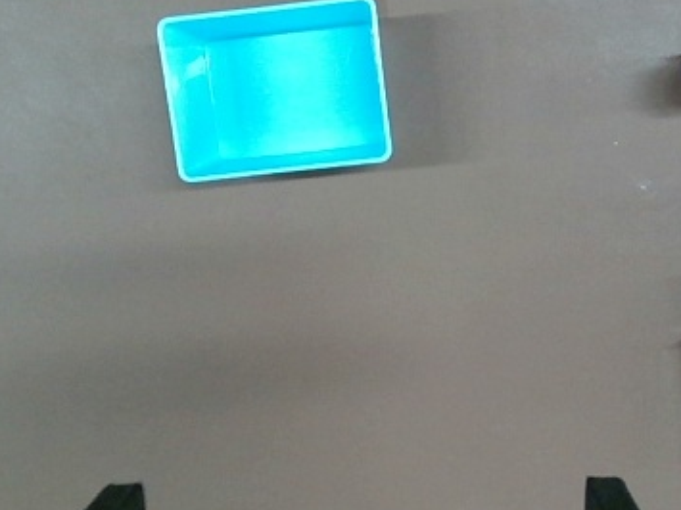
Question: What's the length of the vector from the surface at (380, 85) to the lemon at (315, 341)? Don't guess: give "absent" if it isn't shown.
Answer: absent

Question: The surface at (188, 292) is how far from the camera?
Answer: roughly 598 millimetres

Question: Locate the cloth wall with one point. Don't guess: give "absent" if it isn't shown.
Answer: absent

Question: Please compute the straight-line distance between the surface at (148, 79) and the surface at (56, 436).
Answer: roughly 299 millimetres

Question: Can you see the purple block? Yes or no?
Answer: no

